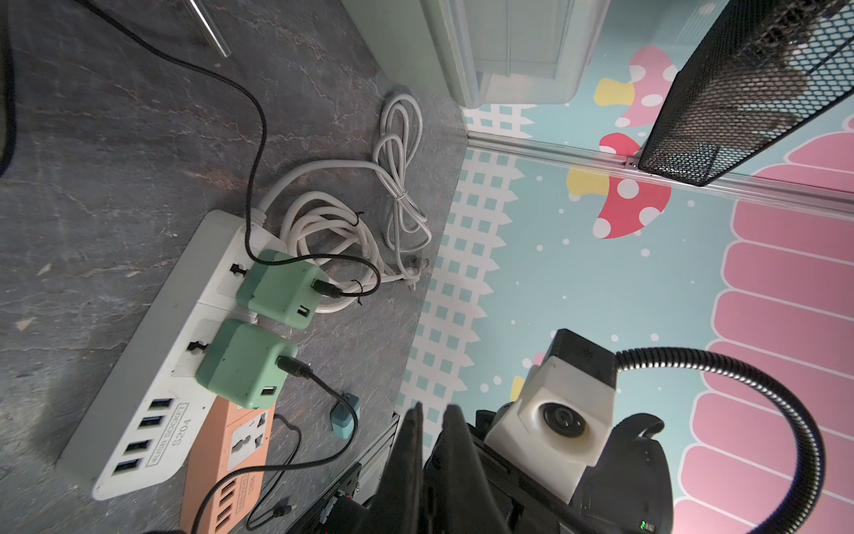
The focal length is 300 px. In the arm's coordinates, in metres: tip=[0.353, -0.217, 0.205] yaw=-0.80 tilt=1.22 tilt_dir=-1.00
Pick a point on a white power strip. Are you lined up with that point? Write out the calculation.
White power strip: at (153, 392)
Where the gripper would land if it went straight down: (73, 284)
Offset right in the picture ≈ -0.012 m (measured parallel to the ground, though from here the point appears right of the landing spot)
Offset up in the picture ≈ -0.057 m
Picture right, in the arm's axes = (cos(yaw), sin(yaw)) = (cos(-0.80), sin(-0.80)) = (0.697, -0.717)
Picture up, in the arm's axes = (-sin(yaw), cos(yaw)) = (0.717, 0.697)
Move = offset right × picture right + offset up × picture up = -0.012 × (0.697, -0.717) + (-0.057) × (0.717, 0.697) = (-0.049, -0.031) m
Goal = tip + move = (0.353, -0.217) + (-0.049, -0.031) = (0.304, -0.248) m
Distance to move = √((-0.049)² + (-0.031)²) = 0.058 m
Lined up (within 0.02 m)? 0.058 ≥ 0.02, so no
